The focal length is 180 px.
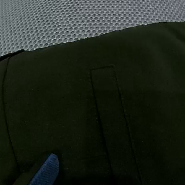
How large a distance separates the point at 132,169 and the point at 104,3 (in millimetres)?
187

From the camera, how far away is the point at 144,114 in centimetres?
11.8

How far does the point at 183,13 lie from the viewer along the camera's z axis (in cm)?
19.5

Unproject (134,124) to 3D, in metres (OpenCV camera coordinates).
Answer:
(0.027, 0.021, 0.116)

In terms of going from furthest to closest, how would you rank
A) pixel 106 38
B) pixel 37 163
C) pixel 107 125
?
pixel 106 38 → pixel 107 125 → pixel 37 163

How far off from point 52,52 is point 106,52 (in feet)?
0.131

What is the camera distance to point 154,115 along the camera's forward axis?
118 millimetres

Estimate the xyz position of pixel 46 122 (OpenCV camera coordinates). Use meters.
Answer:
(-0.031, 0.019, 0.117)

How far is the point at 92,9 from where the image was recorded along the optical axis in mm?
202

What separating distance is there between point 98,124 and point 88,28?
11.3cm

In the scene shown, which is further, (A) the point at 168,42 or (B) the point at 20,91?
(A) the point at 168,42

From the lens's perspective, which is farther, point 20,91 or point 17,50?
point 17,50

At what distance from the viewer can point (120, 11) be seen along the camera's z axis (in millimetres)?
198

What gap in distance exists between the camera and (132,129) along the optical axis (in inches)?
4.54

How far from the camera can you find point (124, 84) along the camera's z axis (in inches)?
4.90

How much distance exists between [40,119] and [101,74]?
0.051 metres

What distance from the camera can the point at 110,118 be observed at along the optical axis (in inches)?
4.65

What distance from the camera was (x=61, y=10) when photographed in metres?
0.205

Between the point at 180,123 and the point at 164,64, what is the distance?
0.159 feet

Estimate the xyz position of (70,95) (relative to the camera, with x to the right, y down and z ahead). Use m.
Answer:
(-0.015, 0.002, 0.121)

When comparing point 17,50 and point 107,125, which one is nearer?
point 107,125

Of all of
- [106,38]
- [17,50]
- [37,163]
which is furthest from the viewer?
[17,50]

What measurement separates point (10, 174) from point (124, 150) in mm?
79
